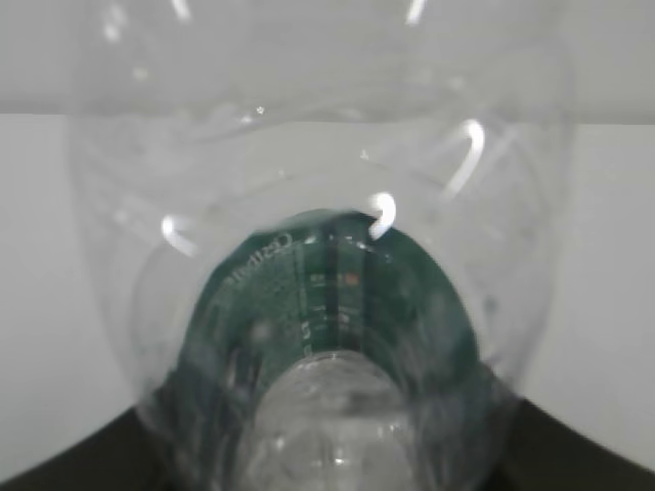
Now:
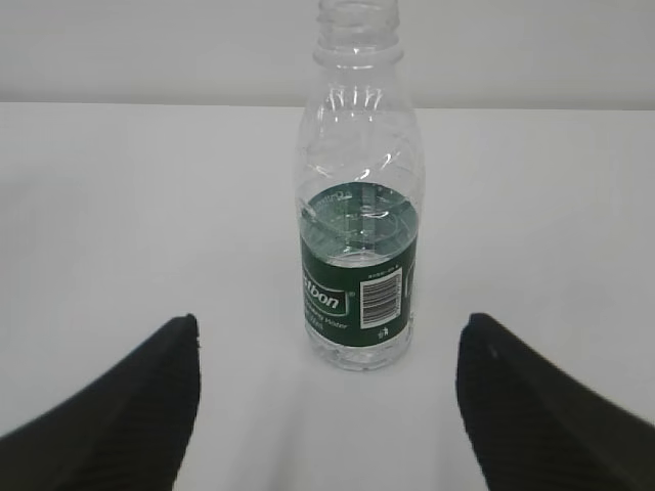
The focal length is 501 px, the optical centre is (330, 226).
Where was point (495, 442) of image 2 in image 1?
on the gripper
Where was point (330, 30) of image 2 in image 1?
out of view
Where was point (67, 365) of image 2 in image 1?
out of view
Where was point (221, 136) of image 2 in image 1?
[74, 163]
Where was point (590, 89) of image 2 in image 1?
[577, 98]
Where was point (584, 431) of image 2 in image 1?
on the gripper
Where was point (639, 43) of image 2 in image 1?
[640, 39]
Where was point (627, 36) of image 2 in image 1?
[627, 29]
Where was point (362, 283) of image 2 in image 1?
out of view
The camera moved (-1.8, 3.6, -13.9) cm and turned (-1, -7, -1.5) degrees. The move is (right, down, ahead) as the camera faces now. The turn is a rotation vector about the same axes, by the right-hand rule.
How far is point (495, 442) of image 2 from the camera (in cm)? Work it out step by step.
Same point in image 1: it moves with the camera, so can't triangulate
Depth ~ 9.7 cm
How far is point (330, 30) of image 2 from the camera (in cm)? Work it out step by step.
Same point in image 1: out of view, so can't triangulate
Depth ~ 17.1 cm
